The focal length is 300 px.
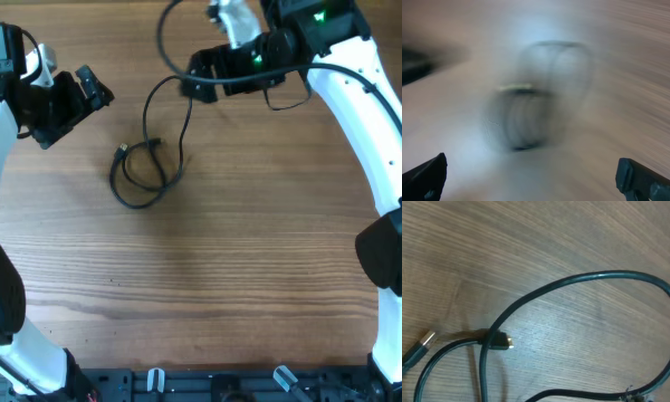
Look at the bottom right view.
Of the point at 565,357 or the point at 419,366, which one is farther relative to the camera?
the point at 565,357

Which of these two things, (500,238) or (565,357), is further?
(565,357)

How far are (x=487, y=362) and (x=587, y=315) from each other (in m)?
0.131

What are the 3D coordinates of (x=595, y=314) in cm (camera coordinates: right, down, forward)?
(6.4, 1.4, 34.2)

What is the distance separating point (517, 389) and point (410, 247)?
0.168 metres

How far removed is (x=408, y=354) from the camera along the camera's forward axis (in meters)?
0.207

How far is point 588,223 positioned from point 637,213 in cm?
8.2

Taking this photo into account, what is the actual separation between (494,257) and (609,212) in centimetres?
15.0

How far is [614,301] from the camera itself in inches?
14.17

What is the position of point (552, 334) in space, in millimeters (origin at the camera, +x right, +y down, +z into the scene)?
(15, 33, 304)

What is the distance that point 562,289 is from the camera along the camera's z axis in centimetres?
30.2

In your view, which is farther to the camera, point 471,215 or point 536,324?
point 536,324

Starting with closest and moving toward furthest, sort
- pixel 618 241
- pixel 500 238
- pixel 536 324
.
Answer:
pixel 500 238 < pixel 536 324 < pixel 618 241

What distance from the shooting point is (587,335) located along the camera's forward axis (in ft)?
1.117

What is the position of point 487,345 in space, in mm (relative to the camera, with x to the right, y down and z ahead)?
(-41, 37, 249)

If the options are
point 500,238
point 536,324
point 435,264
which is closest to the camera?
point 435,264

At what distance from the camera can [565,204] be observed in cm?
28.5

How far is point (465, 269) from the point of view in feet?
0.748

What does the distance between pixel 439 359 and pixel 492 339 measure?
0.159 ft

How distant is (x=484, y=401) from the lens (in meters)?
0.259

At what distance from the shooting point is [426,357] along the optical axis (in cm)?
21.9

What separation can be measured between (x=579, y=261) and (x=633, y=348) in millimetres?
162

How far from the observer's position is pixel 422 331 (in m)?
0.214
